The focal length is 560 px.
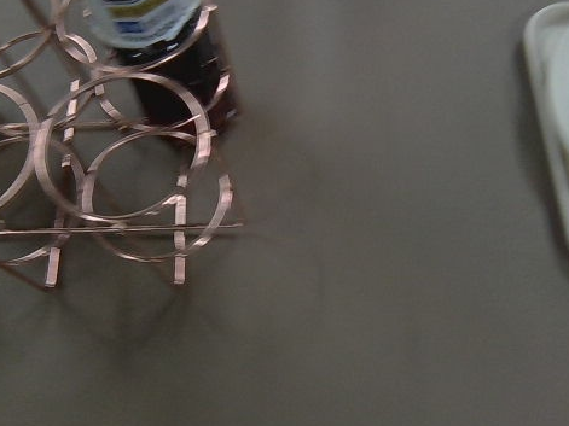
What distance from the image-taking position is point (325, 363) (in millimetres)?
347

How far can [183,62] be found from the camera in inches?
13.85

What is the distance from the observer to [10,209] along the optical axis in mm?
397

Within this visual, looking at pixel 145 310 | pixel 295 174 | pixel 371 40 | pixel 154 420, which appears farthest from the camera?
pixel 371 40

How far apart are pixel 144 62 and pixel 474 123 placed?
24.1cm

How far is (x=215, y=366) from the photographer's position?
34.6 centimetres

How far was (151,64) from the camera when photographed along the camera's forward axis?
338mm

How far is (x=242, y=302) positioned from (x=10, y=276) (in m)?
0.160

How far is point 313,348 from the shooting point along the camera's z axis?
0.351 meters

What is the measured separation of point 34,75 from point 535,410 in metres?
0.439

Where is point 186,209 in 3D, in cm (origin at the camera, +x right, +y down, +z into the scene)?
(-7.0, -0.3, 39.8)

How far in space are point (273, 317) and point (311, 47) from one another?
0.762ft

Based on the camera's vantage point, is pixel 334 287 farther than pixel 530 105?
No

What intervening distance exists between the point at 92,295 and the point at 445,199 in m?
0.249

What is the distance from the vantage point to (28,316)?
0.362 metres

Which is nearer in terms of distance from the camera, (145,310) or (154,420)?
(154,420)

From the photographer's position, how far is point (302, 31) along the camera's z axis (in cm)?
47.6

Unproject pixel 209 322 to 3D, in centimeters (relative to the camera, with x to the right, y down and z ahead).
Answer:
(-4.8, 7.1, 35.9)

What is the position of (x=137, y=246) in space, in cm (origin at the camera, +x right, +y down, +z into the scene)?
(-10.2, 2.3, 38.2)

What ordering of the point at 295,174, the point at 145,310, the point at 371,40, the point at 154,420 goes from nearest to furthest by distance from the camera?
the point at 154,420, the point at 145,310, the point at 295,174, the point at 371,40

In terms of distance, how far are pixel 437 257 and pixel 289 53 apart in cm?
20.8

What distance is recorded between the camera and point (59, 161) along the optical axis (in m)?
0.414

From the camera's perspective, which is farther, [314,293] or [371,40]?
[371,40]
